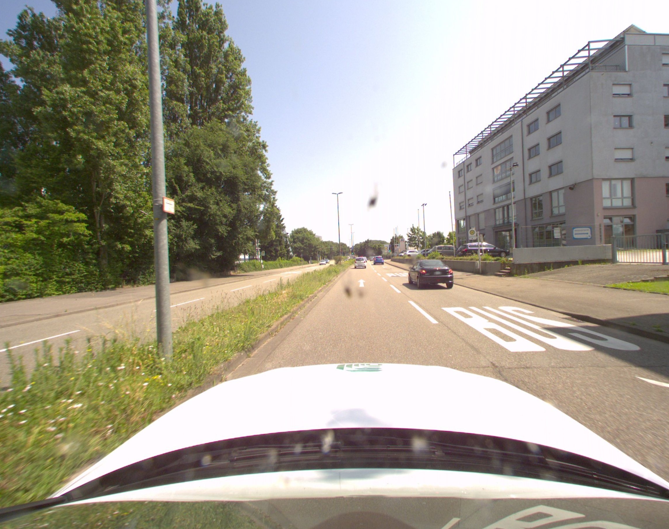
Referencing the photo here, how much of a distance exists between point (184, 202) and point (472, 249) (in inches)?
1004

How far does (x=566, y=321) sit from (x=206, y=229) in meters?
27.2

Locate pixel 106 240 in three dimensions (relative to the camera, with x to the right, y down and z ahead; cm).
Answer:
(-1406, -152, 1866)

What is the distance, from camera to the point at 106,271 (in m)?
18.9

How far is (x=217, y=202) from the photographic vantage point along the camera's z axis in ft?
88.3

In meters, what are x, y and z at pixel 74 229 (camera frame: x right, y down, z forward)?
(-13.38, -1.81, 15.72)

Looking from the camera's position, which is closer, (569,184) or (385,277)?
(385,277)

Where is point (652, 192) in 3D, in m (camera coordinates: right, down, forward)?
(29.10, -6.44, 23.42)

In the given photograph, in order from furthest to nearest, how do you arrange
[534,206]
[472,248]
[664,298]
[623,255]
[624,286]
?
[534,206] → [472,248] → [623,255] → [624,286] → [664,298]

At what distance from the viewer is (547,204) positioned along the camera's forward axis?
29.0 metres

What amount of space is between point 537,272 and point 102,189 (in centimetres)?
2572

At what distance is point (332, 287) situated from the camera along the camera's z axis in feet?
48.3

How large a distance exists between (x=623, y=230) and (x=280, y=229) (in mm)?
67590

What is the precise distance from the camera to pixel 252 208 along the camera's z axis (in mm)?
29735

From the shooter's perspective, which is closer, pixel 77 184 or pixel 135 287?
pixel 77 184

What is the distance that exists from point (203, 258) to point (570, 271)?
3008 cm

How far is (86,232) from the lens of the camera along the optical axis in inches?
642

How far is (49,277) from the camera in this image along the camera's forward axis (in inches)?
627

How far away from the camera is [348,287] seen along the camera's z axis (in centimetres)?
1474

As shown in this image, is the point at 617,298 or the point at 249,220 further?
the point at 249,220

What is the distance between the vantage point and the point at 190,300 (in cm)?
1308

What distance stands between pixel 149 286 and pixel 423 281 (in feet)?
63.0

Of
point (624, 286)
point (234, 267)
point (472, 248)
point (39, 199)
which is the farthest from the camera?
point (234, 267)
